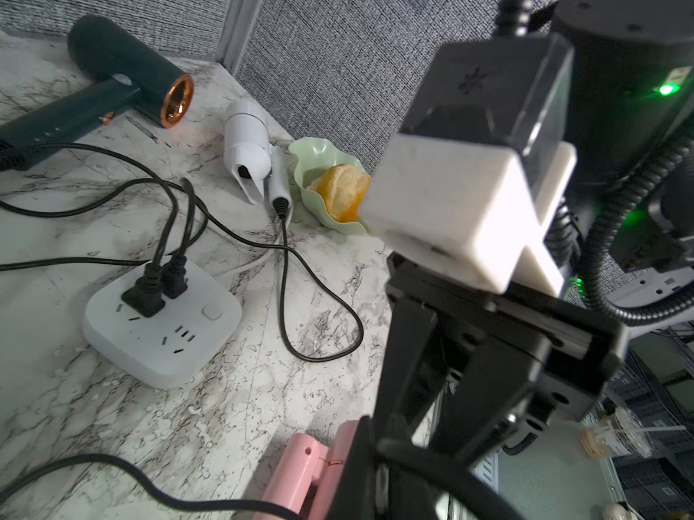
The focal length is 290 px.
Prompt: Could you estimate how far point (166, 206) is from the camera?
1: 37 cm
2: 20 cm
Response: 1: 37 cm

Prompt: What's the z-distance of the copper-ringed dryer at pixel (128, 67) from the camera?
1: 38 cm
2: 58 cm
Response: 1: 38 cm

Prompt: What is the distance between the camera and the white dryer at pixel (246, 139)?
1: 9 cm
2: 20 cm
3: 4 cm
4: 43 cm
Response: 4: 43 cm

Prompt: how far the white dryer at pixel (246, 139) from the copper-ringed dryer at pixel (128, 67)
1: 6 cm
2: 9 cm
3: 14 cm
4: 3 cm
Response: 3: 14 cm

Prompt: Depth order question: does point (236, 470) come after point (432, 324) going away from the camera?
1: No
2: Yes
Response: 2: Yes

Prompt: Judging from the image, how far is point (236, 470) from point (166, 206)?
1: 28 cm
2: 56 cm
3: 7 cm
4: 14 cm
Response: 1: 28 cm

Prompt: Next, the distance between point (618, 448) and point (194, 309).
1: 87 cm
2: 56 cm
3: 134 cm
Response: 1: 87 cm

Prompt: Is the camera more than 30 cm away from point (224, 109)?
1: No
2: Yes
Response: 2: Yes

